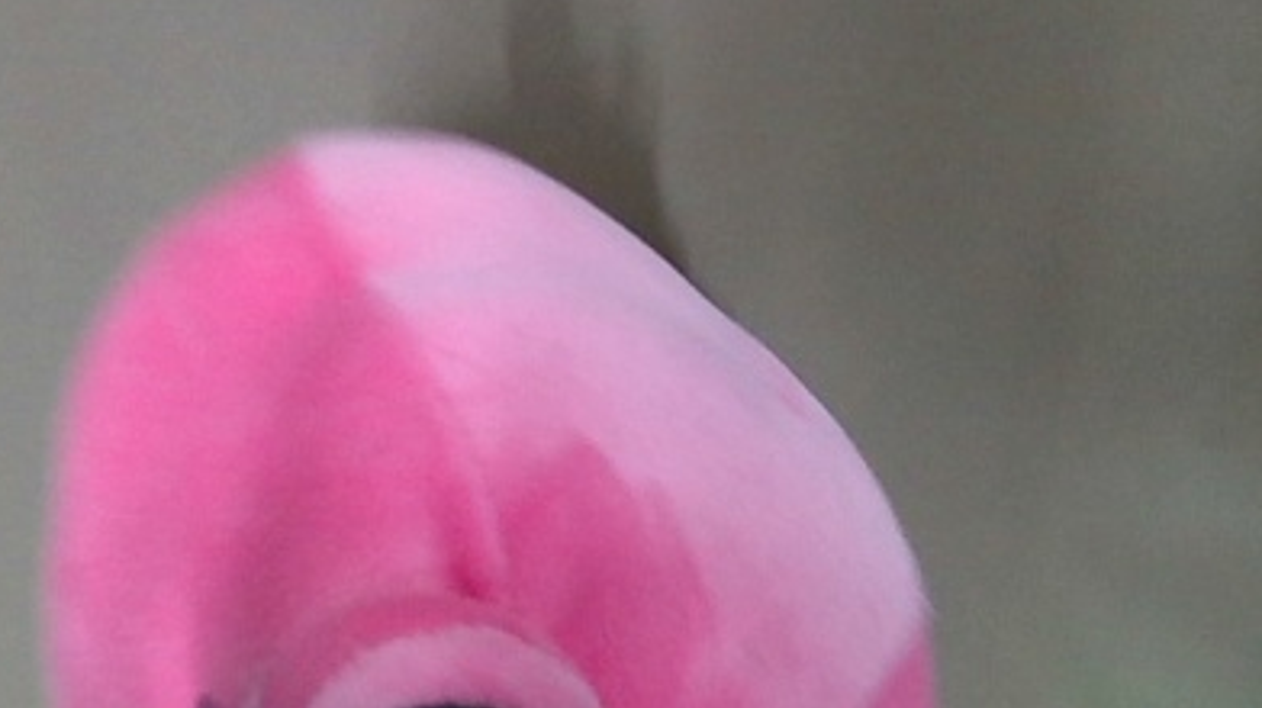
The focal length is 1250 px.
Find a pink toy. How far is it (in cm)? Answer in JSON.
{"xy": [445, 513], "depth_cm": 18.4}
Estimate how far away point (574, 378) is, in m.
0.217
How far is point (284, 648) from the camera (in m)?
0.152
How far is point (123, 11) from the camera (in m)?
0.499
